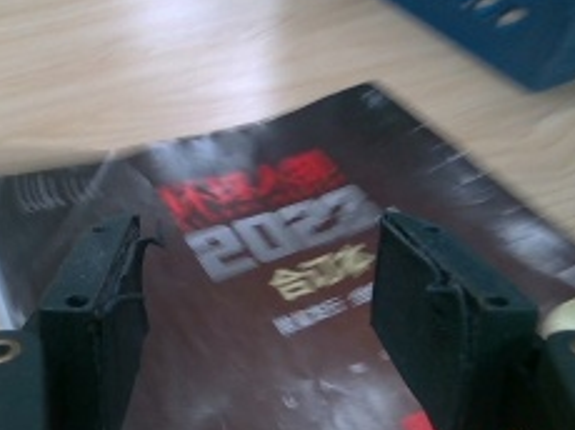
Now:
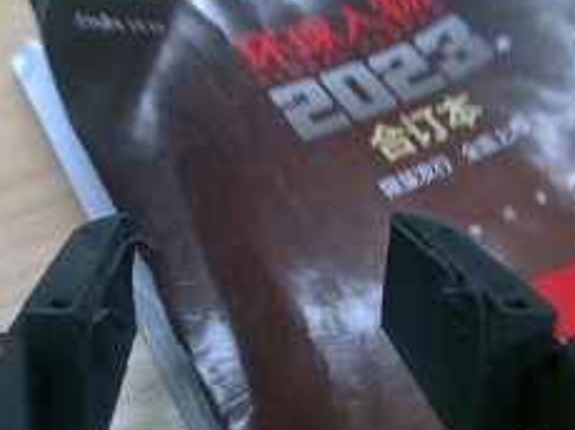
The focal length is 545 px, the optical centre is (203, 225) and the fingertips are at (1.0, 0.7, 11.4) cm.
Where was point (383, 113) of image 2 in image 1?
[285, 258]
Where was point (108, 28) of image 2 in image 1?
[41, 191]
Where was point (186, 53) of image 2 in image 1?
[115, 199]
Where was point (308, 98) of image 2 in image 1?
[220, 242]
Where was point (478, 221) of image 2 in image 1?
[363, 359]
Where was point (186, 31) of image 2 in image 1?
[118, 180]
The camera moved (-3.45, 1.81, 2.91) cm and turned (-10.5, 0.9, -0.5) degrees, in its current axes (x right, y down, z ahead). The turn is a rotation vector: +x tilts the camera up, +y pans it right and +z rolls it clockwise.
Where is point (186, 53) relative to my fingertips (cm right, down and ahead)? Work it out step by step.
Same point in image 1: (115, 199)
Lens distortion: small
Without the rotation = (115, 199) rotated by (10.5, -0.9, 0.5) degrees = (104, 96)
Shift in x = 104 − 186 = -82 px
Pixels from centre = 104 − 203 = -99 px
Depth = (focal length × move right − pixels from centre × move ahead) ÷ shift = (545 × (-3.45) − (-99) × 2.91) ÷ (-82) = (-1880.25 − (-288.09)) ÷ (-82) = -1592.16 ÷ (-82) = 19.4 cm
Right of the camera = (x − centre x) × depth ÷ focal length = (186 − 203) × 19.4 ÷ 545 = -0.6 cm
Down from the camera = (y − centre y) × depth ÷ focal length = (53 − 225) × 19.4 ÷ 545 = -6.1 cm
From the fingertips = (right, down, depth) − fingertips = (-0.6, -6.1, 19.4) − (1.0, 0.7, 11.4) = (-1.6, -6.8, 8.0) cm
Would the fingertips close on that exact spot? no
